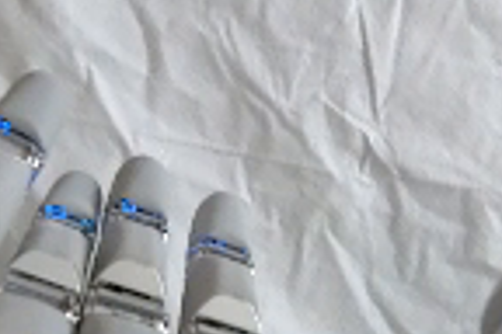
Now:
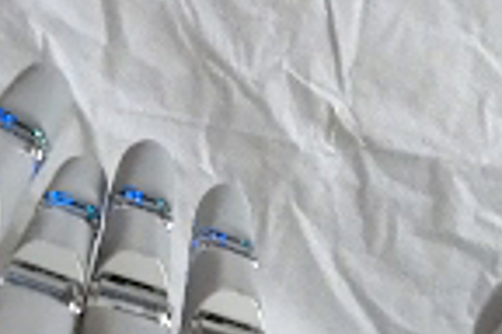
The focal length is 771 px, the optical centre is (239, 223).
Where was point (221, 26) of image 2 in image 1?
[259, 57]
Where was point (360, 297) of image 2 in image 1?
[391, 322]
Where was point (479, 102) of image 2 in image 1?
out of view
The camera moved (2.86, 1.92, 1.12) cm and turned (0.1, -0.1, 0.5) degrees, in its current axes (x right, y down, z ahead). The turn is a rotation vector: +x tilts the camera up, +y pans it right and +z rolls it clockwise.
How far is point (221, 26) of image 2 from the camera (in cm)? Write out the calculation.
Same point in image 1: (259, 57)
Lens distortion: small, but non-square pixels can throw off triangulation
Estimated depth ~ 55.8 cm
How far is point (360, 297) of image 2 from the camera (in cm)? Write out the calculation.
Same point in image 1: (391, 322)
Lens distortion: small, but non-square pixels can throw off triangulation
Estimated depth ~ 59.7 cm
